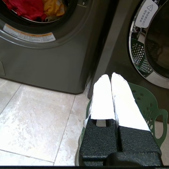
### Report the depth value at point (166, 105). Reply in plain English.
Roughly 82.3 cm from the viewpoint.

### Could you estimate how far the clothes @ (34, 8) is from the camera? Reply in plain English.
77.7 cm.

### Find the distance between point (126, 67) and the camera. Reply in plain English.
71.2 cm or so.

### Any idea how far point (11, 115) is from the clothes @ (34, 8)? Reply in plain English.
I'd say 55.9 cm.

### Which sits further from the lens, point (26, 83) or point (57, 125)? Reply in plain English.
point (26, 83)

